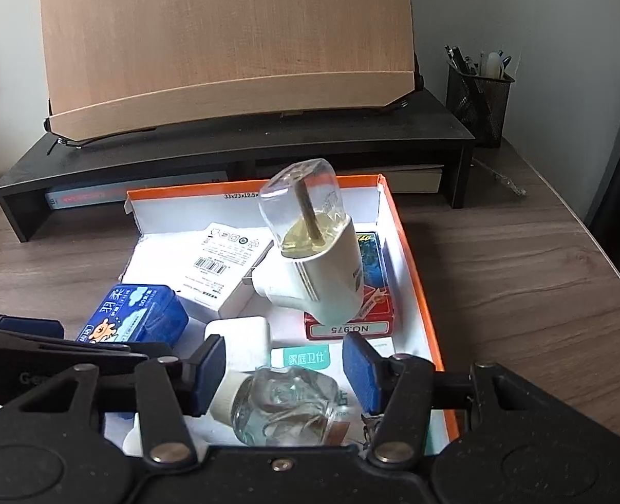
Need to know if the wooden board at (229, 29) is further from the camera than the white charger at (239, 337). Reply YES or NO.
YES
Give the range difference of point (24, 85) relative to the white-lined orange box at (406, 279).
roughly 185 millimeters
Which has the larger depth value, the blue floss-pick case at (136, 311) or the white barcode box at (224, 270)?
the white barcode box
i need the depth for point (208, 72)
roughly 333 millimeters
